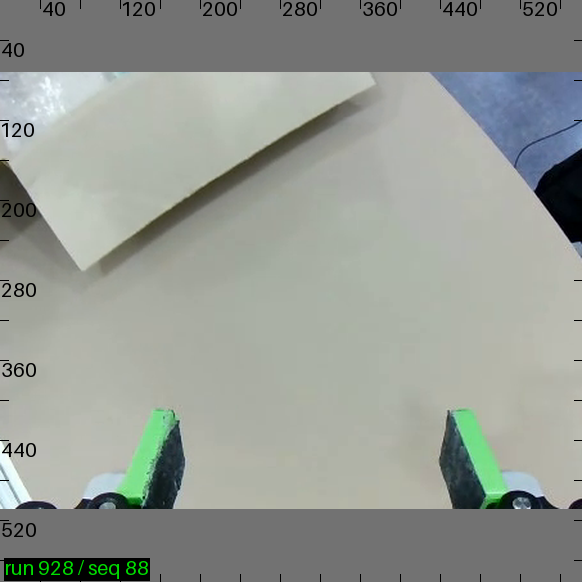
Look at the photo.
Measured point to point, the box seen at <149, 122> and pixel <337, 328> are 0.240 m apart.
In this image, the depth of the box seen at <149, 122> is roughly 0.350 m.
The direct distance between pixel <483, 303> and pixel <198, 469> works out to 0.304 m.
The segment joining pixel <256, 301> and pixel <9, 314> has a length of 0.260 m.
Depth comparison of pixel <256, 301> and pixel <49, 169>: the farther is pixel <256, 301>.
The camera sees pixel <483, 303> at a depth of 0.413 m.
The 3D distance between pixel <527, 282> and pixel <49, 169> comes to 0.447 m.
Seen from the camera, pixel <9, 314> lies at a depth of 0.416 m.
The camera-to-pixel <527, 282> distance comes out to 0.418 m.
